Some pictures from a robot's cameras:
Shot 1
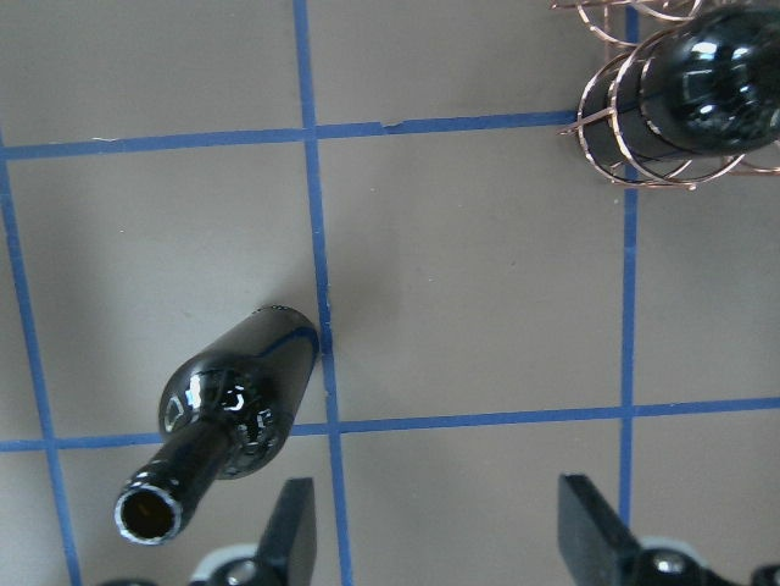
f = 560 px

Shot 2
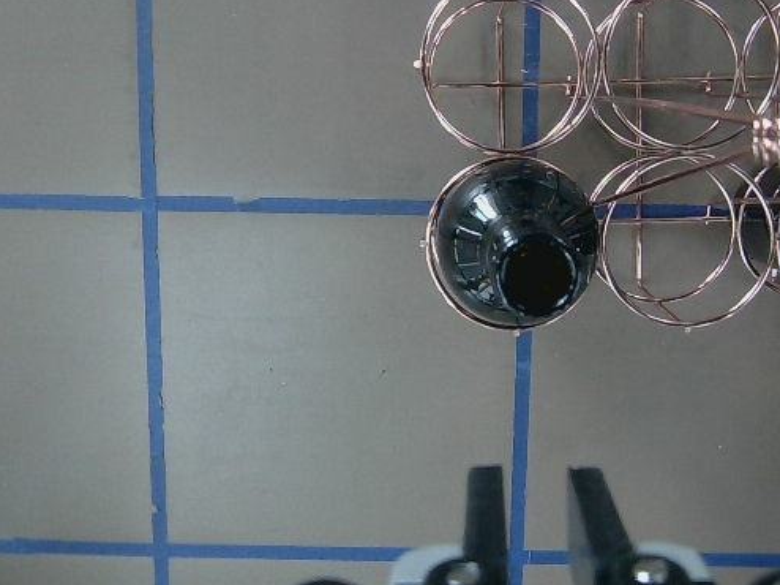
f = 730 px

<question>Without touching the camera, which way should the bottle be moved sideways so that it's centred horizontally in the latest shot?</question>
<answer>Left</answer>
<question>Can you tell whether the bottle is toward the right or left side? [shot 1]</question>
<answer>Left</answer>
